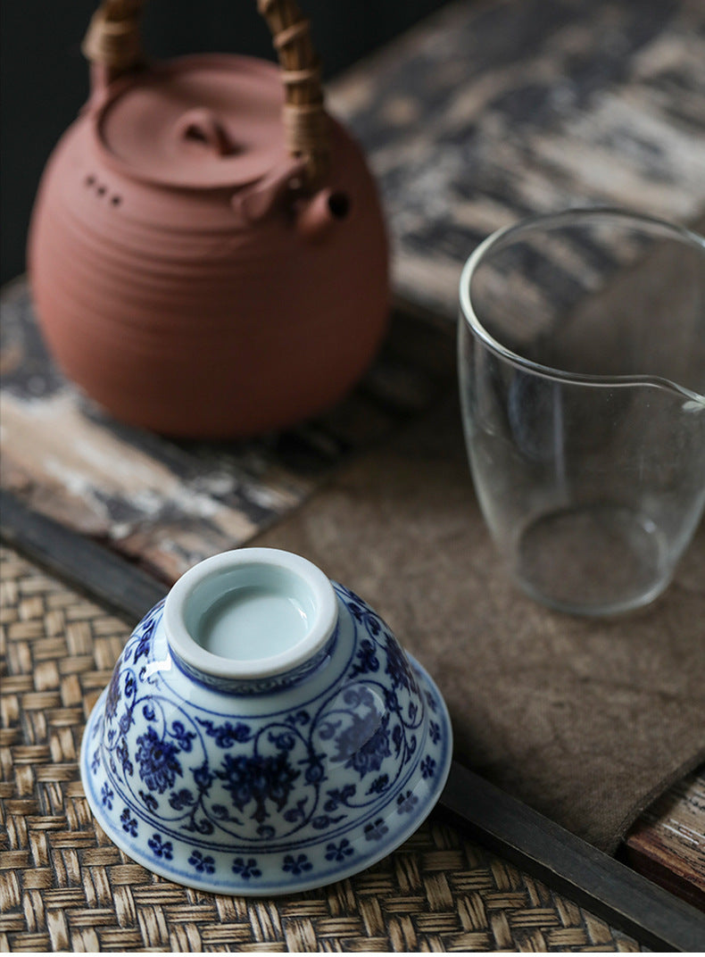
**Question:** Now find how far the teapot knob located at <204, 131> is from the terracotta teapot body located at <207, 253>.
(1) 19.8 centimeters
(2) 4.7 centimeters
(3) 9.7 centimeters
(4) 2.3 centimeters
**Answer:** 2

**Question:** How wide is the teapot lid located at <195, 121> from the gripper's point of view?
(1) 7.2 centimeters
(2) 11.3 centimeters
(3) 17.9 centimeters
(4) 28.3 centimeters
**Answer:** 1

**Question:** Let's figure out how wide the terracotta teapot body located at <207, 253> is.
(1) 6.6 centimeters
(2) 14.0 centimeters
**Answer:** 2

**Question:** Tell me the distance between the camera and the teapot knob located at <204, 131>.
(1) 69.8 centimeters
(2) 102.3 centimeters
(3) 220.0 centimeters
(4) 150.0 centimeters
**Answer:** 1

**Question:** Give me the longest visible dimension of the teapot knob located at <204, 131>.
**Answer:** 2.6 centimeters.

